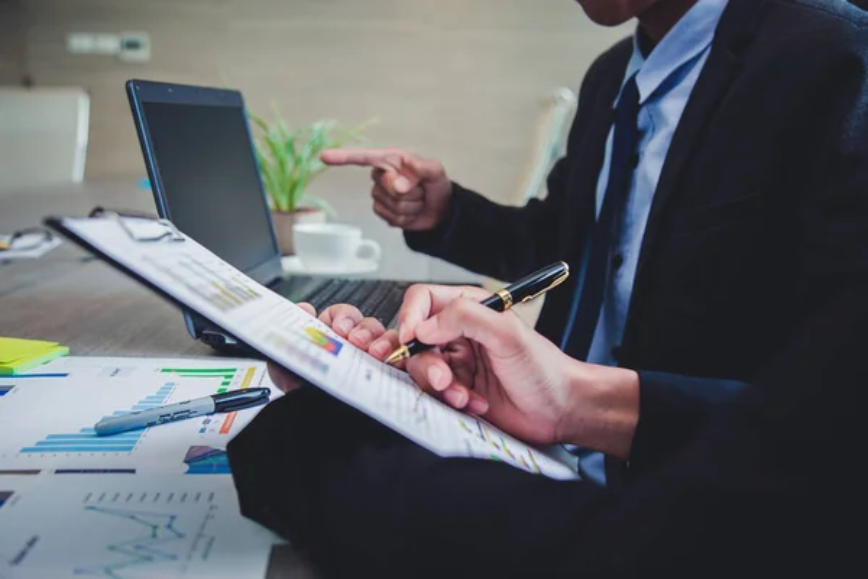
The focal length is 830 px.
- the black and gold pen seen at (502, 301) or the laptop farther away: The laptop
- line length the laptop seen at (230, 199) to the clipboard seen at (292, 337): 40.1 centimeters
- the black and gold pen seen at (502, 301) - width: 1.4 centimeters
- size winner the laptop or the white coffee cup: The laptop
- the clipboard long side: 33.1 centimeters
- farther item, the white saucer vs the clipboard: The white saucer
